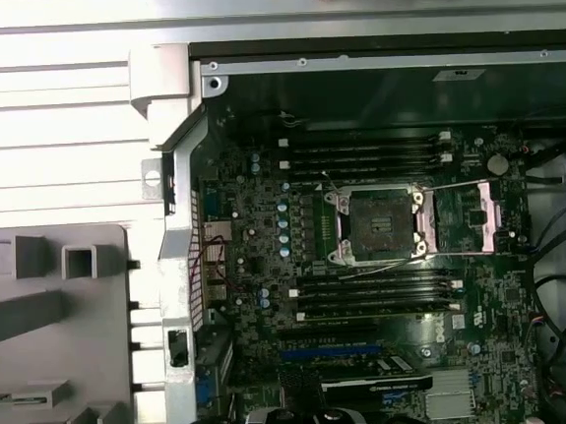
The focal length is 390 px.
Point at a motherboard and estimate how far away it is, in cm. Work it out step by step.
Position in the image: (361, 259)
Edge pixels: (367, 134), (367, 416)
Apparent size = 416 - 134 = 282 px
Real size: about 26.2 cm
Distance from the camera = focal length * real size / apparent size = 390 * 26.2 / 282 = 36.2 cm
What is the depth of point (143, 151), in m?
0.38
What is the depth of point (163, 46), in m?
0.21
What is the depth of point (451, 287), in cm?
35.3
